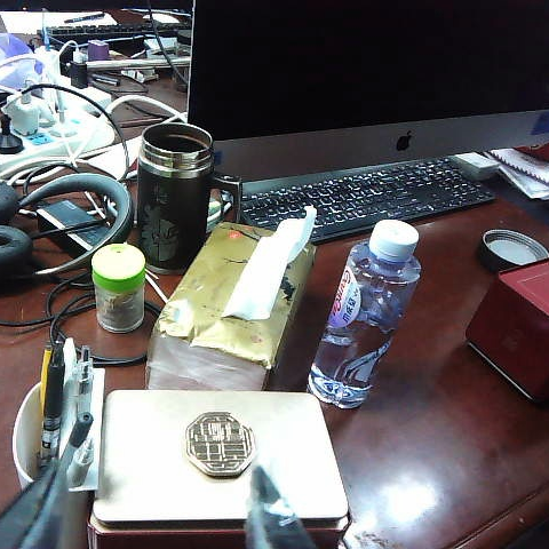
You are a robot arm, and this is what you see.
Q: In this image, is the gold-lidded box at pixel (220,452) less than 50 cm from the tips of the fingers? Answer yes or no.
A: yes
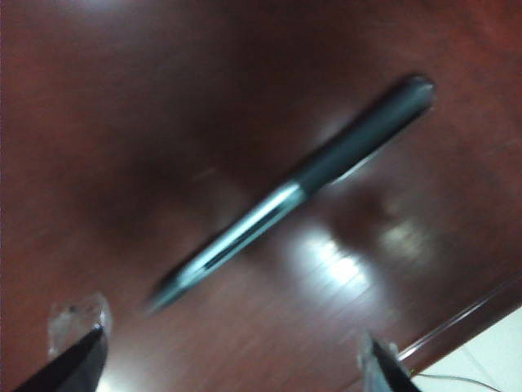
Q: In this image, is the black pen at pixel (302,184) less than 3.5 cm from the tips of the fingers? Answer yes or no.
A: no
